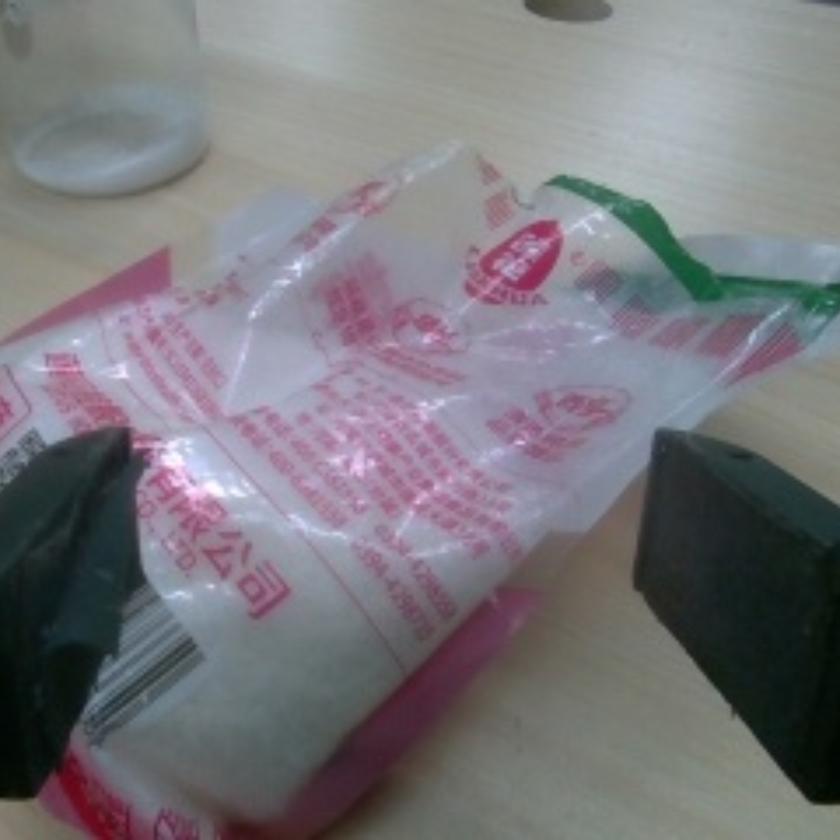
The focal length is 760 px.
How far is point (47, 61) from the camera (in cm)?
25.5
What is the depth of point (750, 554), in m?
0.08
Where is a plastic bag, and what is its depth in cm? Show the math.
Pixel: (393, 390)
Opposite edges: (309, 219), (482, 666)
Size in pixels = √((482 − 309)² + (666 − 219)²) = 479 px
True size ≈ 11.0 cm
Distance from the camera = focal length × true size ÷ size in pixels = 760 × 11.0 ÷ 479 = 17.5 cm
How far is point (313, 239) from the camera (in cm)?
18.2
